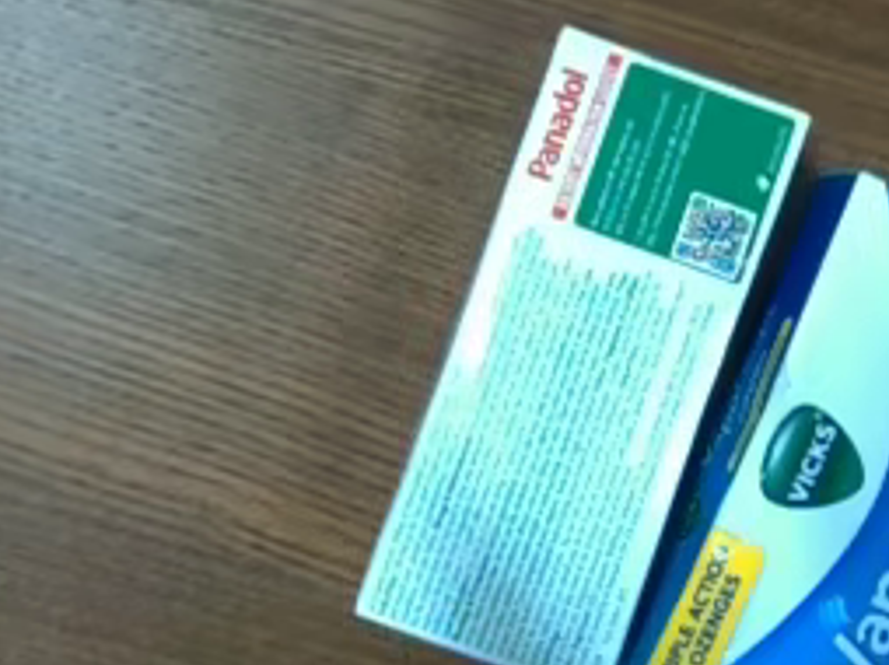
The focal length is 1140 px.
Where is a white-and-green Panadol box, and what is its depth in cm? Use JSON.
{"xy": [582, 365], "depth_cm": 21.6}
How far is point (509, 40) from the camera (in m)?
0.243
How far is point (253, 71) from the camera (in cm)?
24.0
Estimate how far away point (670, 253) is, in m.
0.217
